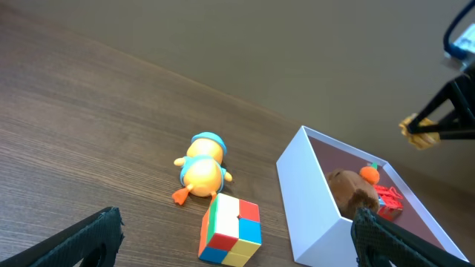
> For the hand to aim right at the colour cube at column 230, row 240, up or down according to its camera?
down
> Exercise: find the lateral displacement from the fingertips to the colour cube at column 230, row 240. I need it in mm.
7 to the left
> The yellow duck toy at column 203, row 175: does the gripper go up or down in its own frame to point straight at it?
down
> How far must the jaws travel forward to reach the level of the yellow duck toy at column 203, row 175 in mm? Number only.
169
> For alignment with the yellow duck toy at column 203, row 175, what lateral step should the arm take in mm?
41 to the left
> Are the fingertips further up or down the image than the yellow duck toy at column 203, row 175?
down
